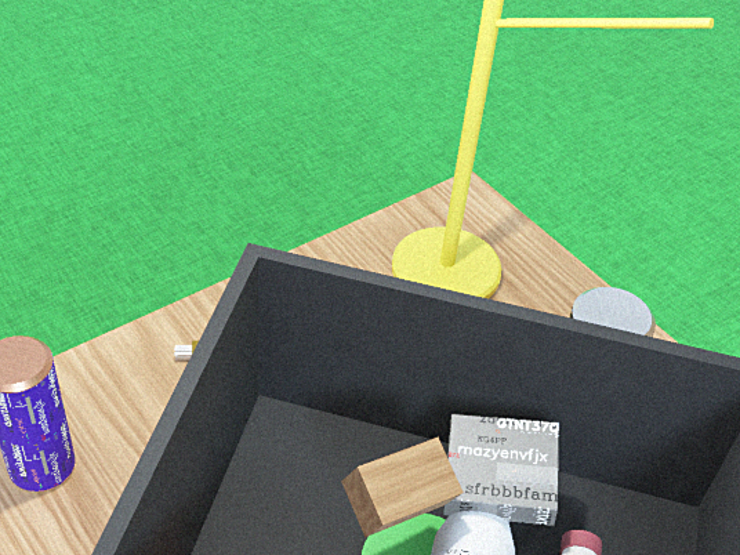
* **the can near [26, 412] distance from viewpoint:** 74.0 centimetres
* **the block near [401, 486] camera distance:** 71.2 centimetres
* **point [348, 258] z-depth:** 102.7 centimetres
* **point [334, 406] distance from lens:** 88.0 centimetres
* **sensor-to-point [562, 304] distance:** 100.4 centimetres
